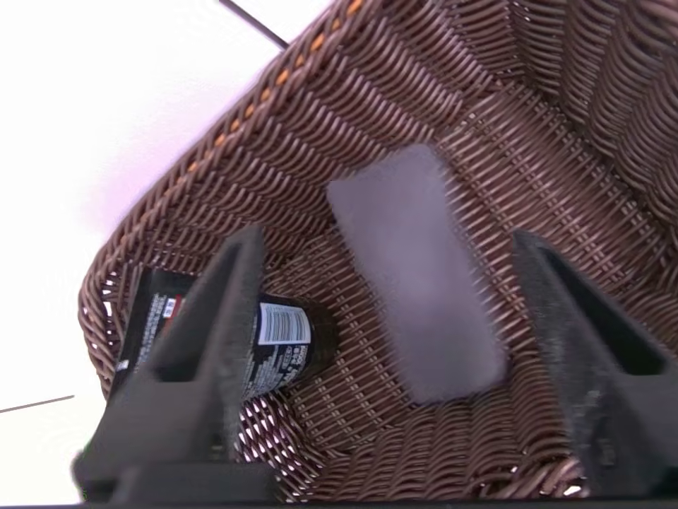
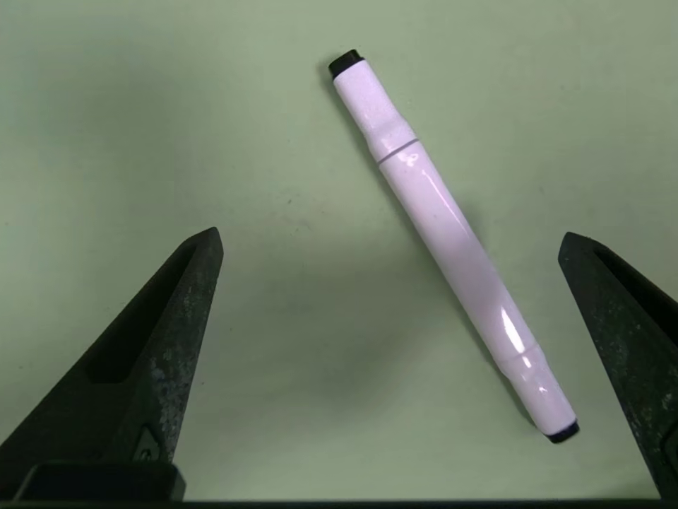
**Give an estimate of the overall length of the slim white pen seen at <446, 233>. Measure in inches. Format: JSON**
{"answer_in": 5.9}

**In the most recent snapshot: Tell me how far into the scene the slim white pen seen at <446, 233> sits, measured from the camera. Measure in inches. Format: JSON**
{"answer_in": 5.9}

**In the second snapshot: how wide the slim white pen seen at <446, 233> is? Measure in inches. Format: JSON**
{"answer_in": 0.6}

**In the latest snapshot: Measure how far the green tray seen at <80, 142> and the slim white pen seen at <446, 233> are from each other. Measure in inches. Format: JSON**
{"answer_in": 5.2}

